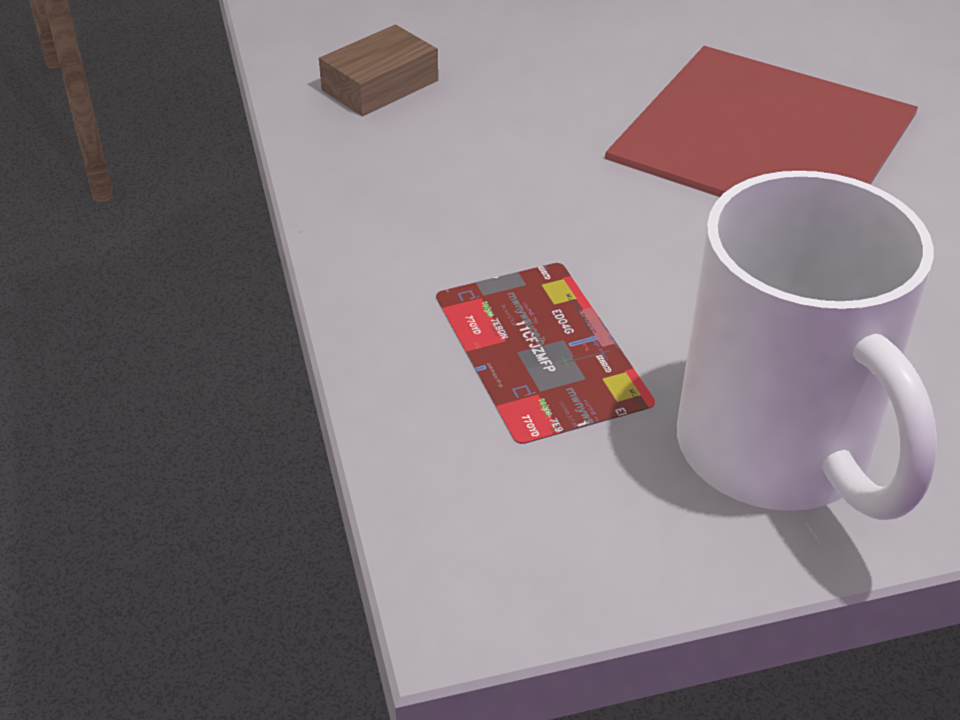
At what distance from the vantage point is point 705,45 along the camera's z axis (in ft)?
2.11

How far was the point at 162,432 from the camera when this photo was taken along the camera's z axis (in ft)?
4.84

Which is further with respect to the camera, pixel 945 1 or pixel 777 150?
pixel 945 1

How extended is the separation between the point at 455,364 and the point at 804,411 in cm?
13.6

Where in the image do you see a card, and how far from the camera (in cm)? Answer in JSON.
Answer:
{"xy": [543, 352], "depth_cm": 48.0}

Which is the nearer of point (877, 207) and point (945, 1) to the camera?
point (877, 207)

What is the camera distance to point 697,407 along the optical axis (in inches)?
16.65

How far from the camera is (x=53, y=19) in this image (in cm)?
160.2

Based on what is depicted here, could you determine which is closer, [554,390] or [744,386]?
[744,386]

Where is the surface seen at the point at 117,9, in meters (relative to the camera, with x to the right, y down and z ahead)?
(-0.609, -0.589, 2.183)

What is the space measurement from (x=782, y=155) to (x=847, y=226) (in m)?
0.16

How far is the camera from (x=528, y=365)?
47.5 cm

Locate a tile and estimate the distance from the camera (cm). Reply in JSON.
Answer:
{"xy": [758, 126], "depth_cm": 58.4}

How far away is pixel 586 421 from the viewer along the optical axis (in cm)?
45.4

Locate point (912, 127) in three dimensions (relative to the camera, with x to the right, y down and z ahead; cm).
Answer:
(19.6, -10.6, 59.0)

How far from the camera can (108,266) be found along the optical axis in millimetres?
1690

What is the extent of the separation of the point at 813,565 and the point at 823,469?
0.03 m

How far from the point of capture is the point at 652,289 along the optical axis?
1.665ft

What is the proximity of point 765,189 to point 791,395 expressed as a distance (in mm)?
68
